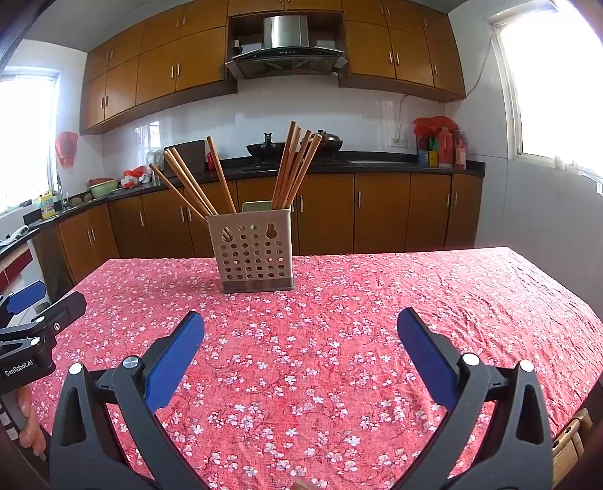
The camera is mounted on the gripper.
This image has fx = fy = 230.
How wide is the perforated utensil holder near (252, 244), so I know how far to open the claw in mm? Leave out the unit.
127
